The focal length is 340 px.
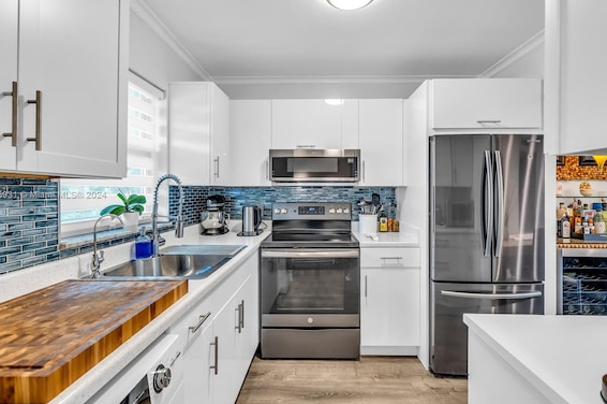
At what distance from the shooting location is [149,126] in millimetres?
2496

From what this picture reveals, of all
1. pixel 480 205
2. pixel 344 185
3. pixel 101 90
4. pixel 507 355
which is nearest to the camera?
pixel 507 355

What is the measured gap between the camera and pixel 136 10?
82.5 inches

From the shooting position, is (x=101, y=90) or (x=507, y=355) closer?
(x=507, y=355)

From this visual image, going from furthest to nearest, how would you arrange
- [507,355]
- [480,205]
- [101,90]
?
[480,205] → [101,90] → [507,355]

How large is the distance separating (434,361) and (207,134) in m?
2.35

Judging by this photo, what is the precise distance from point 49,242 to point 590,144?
70.3 inches

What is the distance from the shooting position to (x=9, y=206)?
4.16 ft

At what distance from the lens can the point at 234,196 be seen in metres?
3.45

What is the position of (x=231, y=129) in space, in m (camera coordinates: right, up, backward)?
(-0.65, 0.66, -3.12)

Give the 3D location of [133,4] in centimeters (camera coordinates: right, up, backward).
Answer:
(-101, 117, -206)

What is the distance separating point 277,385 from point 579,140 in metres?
2.31

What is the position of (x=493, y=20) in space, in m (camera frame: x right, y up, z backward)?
(1.29, 1.23, -2.29)

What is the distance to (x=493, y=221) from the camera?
2327 millimetres

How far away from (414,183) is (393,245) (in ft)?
1.83

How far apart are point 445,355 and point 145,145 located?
2.58m

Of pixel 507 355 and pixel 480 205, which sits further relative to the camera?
pixel 480 205

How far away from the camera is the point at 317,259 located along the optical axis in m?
2.66

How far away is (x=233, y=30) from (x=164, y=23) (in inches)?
17.9

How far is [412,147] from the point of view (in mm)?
2862

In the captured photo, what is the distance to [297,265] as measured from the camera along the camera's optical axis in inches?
105

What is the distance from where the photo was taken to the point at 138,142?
235 cm

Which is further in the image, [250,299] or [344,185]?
[344,185]
